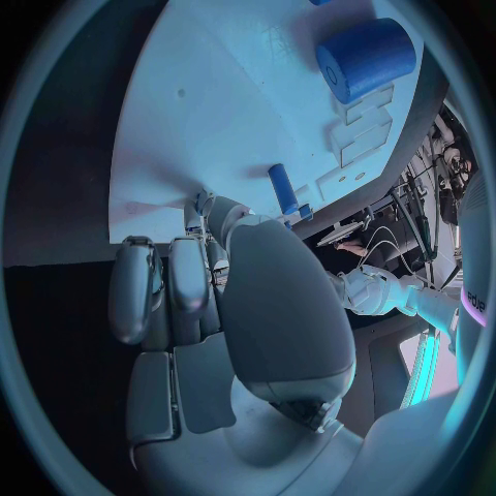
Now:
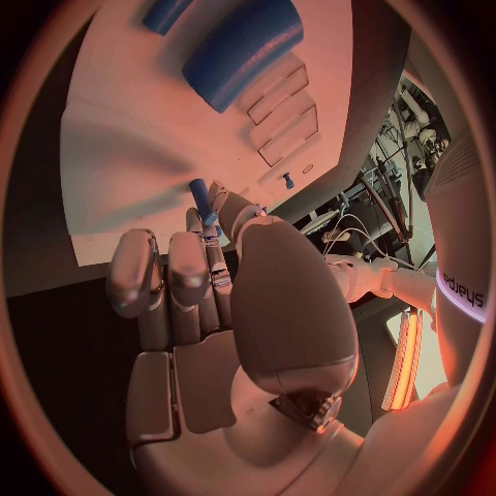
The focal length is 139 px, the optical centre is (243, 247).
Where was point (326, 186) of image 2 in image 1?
[361, 196]
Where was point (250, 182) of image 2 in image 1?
[310, 180]
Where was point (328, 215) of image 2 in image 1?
[351, 226]
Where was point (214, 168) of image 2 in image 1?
[291, 158]
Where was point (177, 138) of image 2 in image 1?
[275, 112]
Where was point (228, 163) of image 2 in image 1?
[304, 156]
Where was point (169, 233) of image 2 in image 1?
hidden
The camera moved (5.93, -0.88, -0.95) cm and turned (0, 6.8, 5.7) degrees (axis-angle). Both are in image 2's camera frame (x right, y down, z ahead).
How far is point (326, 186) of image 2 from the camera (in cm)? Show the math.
In image 1: (361, 196)
Lens distortion: too large to triangulate
Depth ≈ 38.8 cm
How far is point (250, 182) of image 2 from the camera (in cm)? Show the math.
In image 1: (310, 180)
Lens distortion: too large to triangulate
Depth ≈ 20.1 cm
